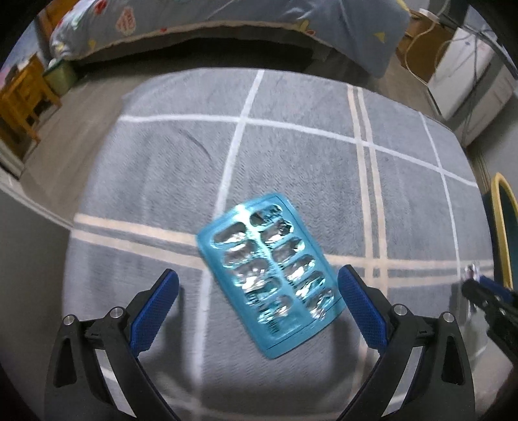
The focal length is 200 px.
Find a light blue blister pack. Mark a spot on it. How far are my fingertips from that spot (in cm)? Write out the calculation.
Where the fingertips would meet: pixel (258, 265), depth ≈ 13.1 cm
Light blue blister pack: pixel (270, 268), depth ≈ 11.9 cm
Ahead = object depth − fingertip depth = 11.9 − 13.1 = -1.2 cm
Right of the fingertips ≈ 0.7 cm
Down from the fingertips ≈ -0.2 cm
Total distance = √(ahead² + right² + down²) = √((-1.2)² + 0.7² + (-0.2)²) = 1.4 cm
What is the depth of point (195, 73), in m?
0.201
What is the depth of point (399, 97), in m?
0.605
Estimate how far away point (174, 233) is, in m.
0.133
